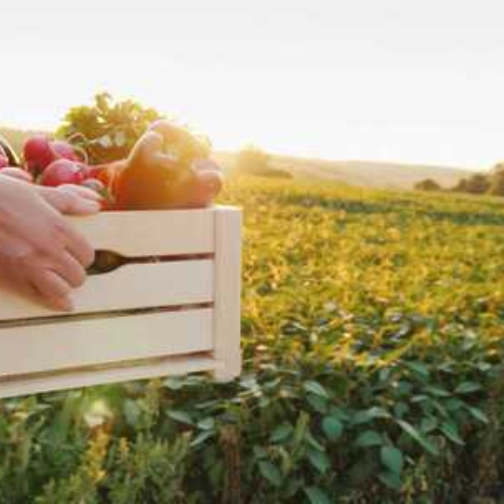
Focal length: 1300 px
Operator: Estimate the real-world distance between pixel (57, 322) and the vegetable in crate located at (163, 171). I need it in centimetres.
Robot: 14 centimetres
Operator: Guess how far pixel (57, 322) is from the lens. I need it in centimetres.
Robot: 91 centimetres
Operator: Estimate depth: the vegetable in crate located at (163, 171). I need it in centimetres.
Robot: 96 centimetres
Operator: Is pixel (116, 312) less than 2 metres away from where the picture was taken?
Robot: yes
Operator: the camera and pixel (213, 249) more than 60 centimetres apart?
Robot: yes
